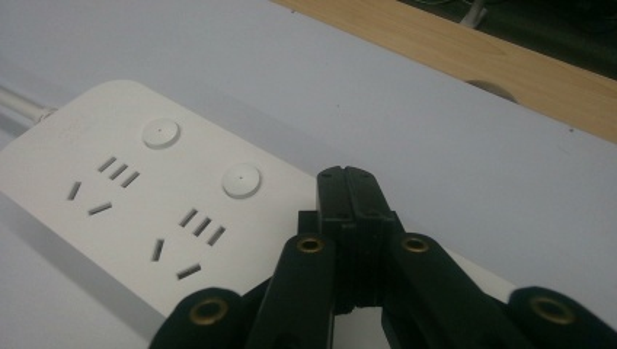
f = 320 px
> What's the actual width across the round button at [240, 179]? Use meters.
0.014 m
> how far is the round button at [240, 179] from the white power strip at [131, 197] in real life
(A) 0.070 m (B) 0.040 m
(B)
